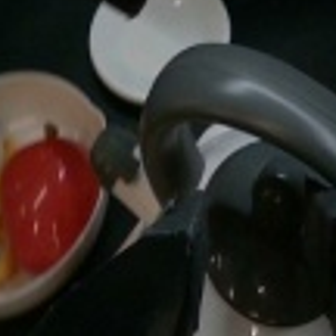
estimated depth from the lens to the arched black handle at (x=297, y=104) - 0.13 metres
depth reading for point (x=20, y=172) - 0.28 metres
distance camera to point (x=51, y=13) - 0.40 metres
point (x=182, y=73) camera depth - 0.15 metres
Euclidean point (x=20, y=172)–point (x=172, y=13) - 0.16 metres
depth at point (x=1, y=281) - 0.29 metres
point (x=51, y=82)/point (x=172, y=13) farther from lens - point (x=172, y=13)
